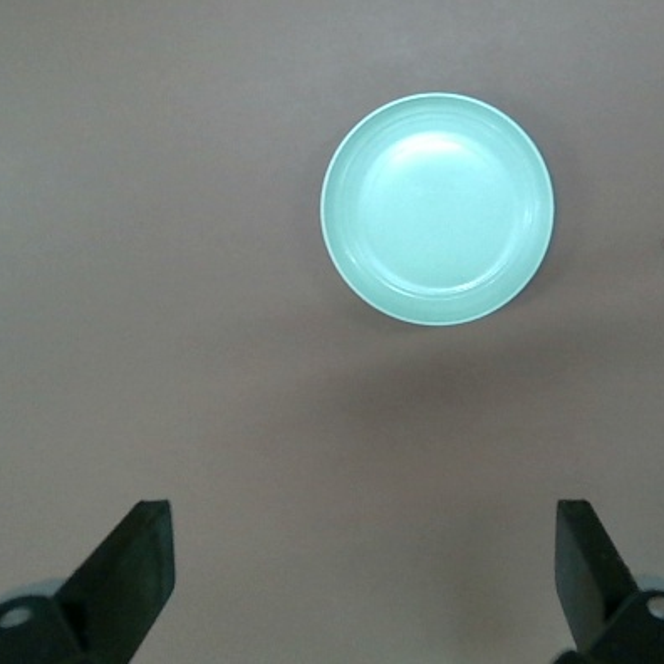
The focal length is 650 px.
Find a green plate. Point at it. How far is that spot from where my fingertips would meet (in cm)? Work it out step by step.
Where the fingertips would meet: pixel (366, 514), depth ≈ 16.4 cm
Green plate: pixel (438, 202), depth ≈ 56.7 cm
Forward = object depth - fingertip depth = 56.7 - 16.4 = 40.3 cm
Right of the fingertips ≈ 3.7 cm
Down from the fingertips ≈ -12.0 cm
Distance = √(forward² + right² + down²) = √(40.3² + 3.7² + (-12.0)²) = 42.2 cm
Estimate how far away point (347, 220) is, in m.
0.567
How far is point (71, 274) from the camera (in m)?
0.599
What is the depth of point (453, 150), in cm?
55.9
